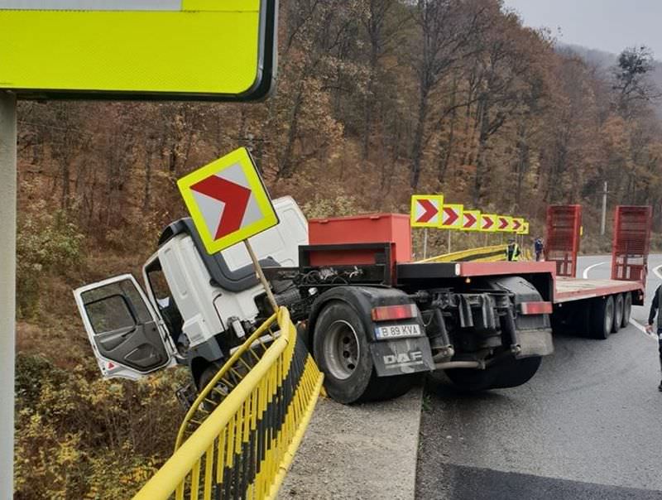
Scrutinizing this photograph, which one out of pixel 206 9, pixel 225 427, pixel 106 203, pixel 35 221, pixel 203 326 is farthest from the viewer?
pixel 106 203

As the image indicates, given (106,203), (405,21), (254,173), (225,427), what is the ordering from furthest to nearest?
(405,21), (106,203), (254,173), (225,427)

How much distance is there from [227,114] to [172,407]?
13.3 m

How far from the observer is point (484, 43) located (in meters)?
38.2

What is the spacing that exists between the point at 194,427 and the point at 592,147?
174 feet

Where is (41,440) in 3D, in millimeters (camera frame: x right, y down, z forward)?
(-3470, 2289, 7215)

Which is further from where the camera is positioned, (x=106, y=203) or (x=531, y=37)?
(x=531, y=37)

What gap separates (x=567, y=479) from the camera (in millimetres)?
4359

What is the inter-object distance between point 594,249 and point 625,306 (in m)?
38.3

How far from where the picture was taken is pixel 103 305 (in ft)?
26.8

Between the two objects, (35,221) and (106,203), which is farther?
(106,203)

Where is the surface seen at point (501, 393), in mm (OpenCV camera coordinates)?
(1908, 1611, 6746)

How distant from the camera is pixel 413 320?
5.28m

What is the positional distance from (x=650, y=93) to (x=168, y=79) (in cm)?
7231

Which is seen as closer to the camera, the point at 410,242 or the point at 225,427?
the point at 225,427

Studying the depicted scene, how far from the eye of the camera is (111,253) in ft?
53.6

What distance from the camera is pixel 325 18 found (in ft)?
81.0

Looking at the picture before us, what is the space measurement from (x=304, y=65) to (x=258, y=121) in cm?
327

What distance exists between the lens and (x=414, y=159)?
36.7 meters

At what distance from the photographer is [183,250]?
736 cm

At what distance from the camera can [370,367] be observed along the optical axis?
5.04 meters

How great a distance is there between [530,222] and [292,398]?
45.2m

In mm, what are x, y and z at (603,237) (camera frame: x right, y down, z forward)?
(23550, -1036, 51938)
